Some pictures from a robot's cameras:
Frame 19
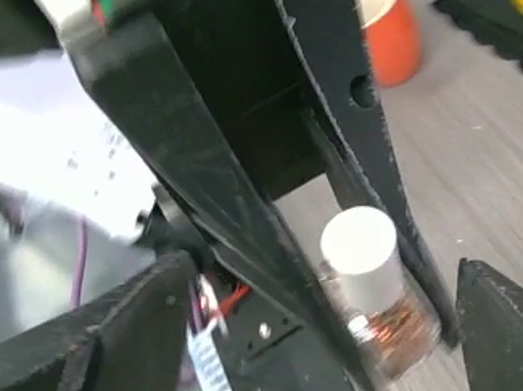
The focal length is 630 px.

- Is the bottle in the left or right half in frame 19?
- Right
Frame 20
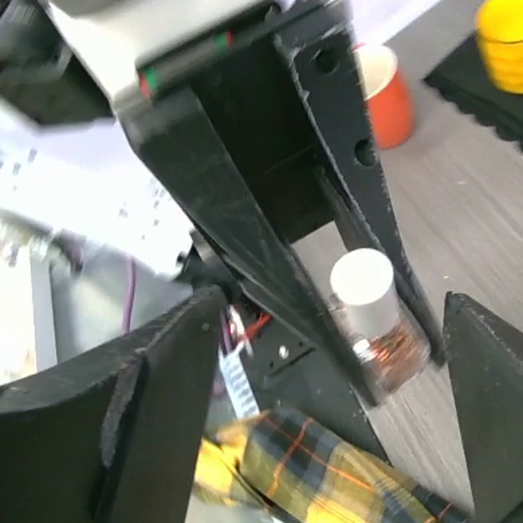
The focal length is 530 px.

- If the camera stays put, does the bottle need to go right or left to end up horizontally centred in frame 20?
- Left
